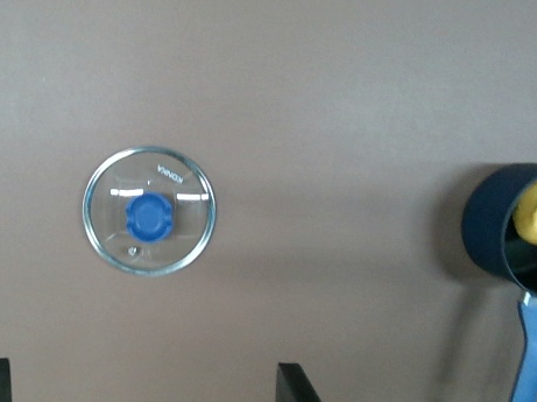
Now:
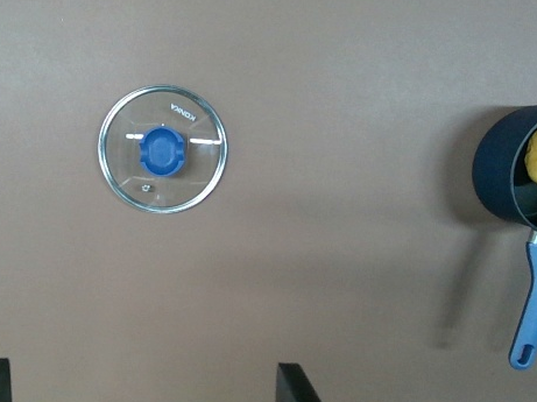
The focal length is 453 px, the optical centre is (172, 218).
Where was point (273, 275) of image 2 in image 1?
[264, 335]
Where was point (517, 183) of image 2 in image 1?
[507, 240]
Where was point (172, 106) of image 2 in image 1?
[159, 168]
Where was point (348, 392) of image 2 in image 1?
out of view
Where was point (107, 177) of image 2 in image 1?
[92, 239]
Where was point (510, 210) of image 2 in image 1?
[500, 267]
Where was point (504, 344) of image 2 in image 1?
[498, 398]
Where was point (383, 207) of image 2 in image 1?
[374, 265]
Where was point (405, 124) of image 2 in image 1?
[395, 181]
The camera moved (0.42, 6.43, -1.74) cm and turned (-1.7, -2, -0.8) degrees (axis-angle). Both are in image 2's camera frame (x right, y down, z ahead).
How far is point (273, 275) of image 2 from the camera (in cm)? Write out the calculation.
Match in image 1: (264, 335)
Lens distortion: small
With the camera's turn undone = (264, 335) rotated by (1.7, 2, 0.8) degrees = (278, 323)
Parallax in y = 323 - 275 = 48 px
Pixels from centre = 323 - 218 = 105 px
Depth = (focal length * move down - pixels from centre * move ahead) / parallax = (453 * 6.43 - 105 * (-1.74)) / 48 = (2912.79 - (-182.7)) / 48 = 3095.49 / 48 = 64.5 cm
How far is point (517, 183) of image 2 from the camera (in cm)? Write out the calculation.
Match in image 1: (507, 240)
Lens distortion: small
With the camera's turn undone = (507, 240) rotated by (1.7, 2, 0.8) degrees = (531, 232)
Parallax in y = 232 - 183 = 49 px
Pixels from centre = 232 - 218 = 14 px
Depth = (focal length * move down - pixels from centre * move ahead) / parallax = (453 * 6.43 - 14 * (-1.74)) / 49 = (2912.79 - (-24.36)) / 49 = 2937.15 / 49 = 59.9 cm
